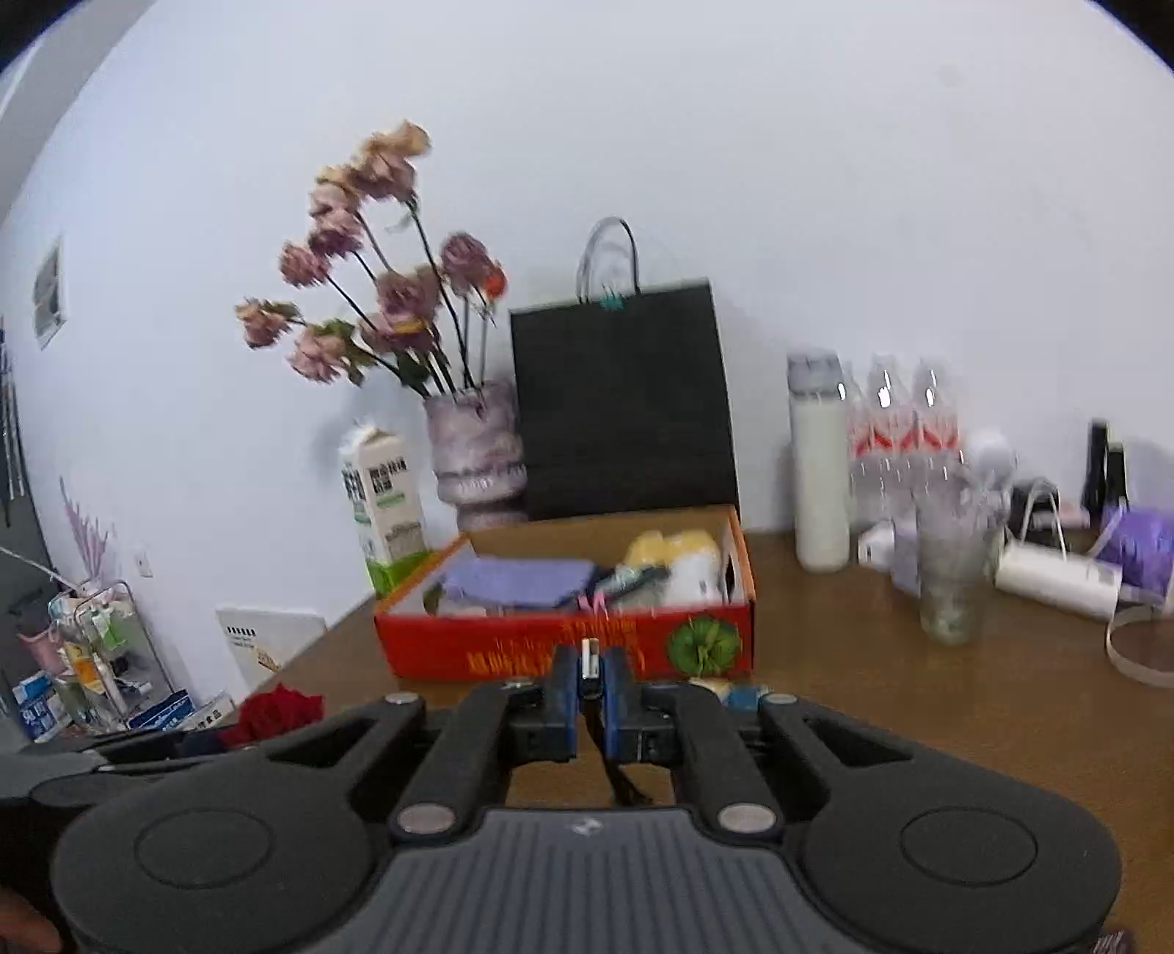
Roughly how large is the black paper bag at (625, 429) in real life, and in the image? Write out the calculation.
Actual size ≈ 25.1 cm
Opposite edges: (615, 296), (632, 510)
Apparent size = √((632 - 615)² + (510 - 296)²) = 215 px
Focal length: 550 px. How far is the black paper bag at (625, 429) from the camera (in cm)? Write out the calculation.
Depth = focal length × actual size / apparent size = 550 × 25.1 / 215 = 64.2 cm
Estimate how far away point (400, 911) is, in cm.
4.0
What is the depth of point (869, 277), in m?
0.573
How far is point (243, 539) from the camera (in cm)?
102.5
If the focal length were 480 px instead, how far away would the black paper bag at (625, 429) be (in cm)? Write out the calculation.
Depth = focal length × actual size / apparent size = 480 × 25.1 / 215 = 56.0 cm
